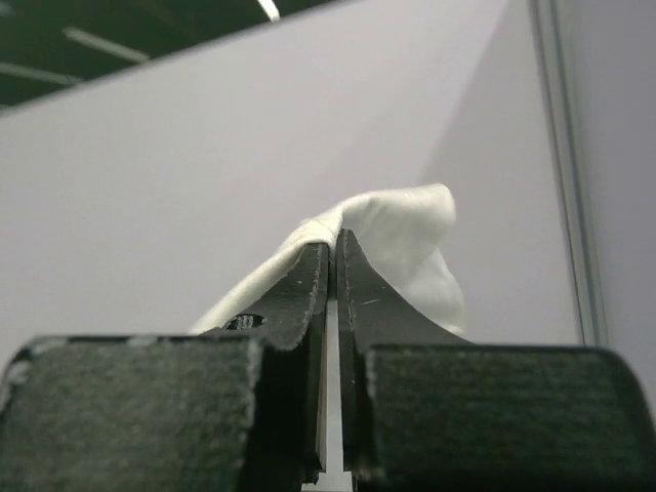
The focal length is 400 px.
1. what is distance between the surface at [1, 347] and the surface at [119, 217]
A: 34.7 centimeters
B: 21.4 centimeters
C: 13.2 centimeters
A
2. I need to know which of the surface at [1, 347] and the surface at [571, 163] is farther from the camera.
A: the surface at [1, 347]
B: the surface at [571, 163]
A
3. Depth to the surface at [119, 217], please.
A: 33.2 centimeters
B: 70.6 centimeters
C: 149.9 centimeters
D: 318.3 centimeters
B
4. Estimate how far from the lens the surface at [210, 222] is.
A: 67.6 centimeters
B: 37.9 centimeters
A
5. The surface at [616, 272] is how far from the camera?
A: 259.0 centimeters
B: 57.2 centimeters
C: 121.8 centimeters
D: 551.1 centimeters
B
6. distance camera the surface at [480, 146]
A: 62.5 centimeters
B: 31.3 centimeters
A
7. The surface at [355, 70] is less than 100 centimeters from camera, true?
A: Yes
B: No
A
